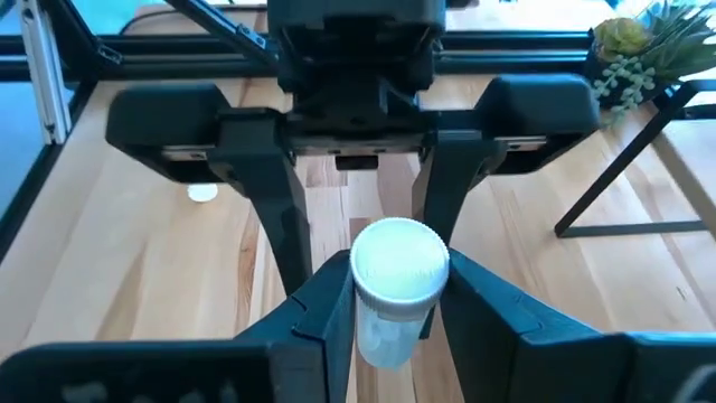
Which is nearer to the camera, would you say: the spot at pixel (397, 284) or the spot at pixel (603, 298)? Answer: The spot at pixel (397, 284)
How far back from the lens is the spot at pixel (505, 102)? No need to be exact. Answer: 0.14m
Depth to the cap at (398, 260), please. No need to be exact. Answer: 0.10m
